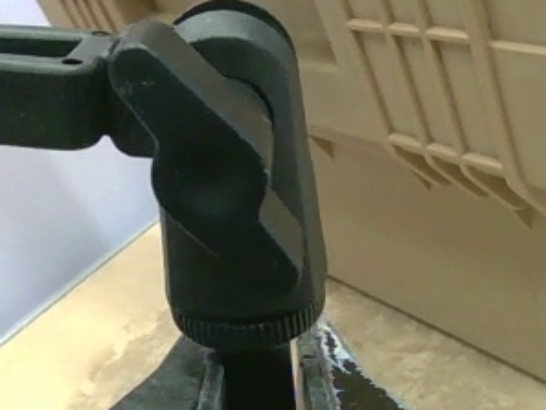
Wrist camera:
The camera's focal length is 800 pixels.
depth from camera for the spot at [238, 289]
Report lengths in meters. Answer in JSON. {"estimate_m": 0.098}
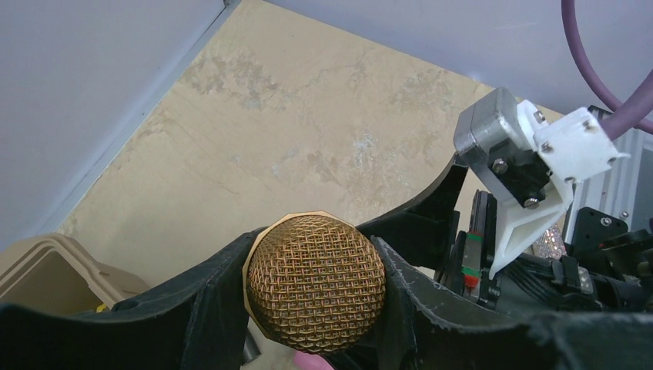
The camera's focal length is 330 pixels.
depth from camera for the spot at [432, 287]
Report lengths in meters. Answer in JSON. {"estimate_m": 0.089}
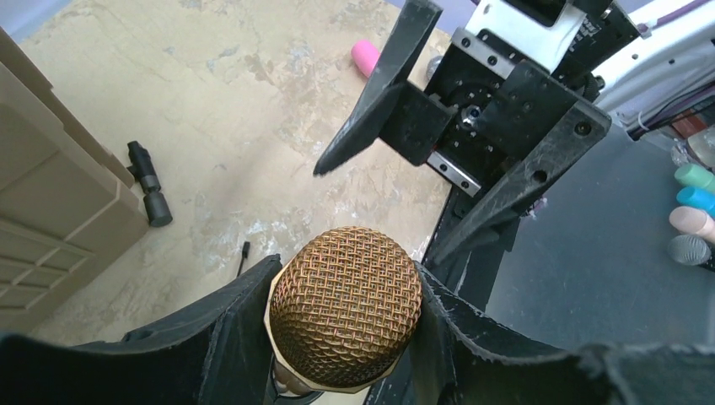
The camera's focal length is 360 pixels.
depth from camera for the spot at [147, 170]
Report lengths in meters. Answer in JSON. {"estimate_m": 0.501}
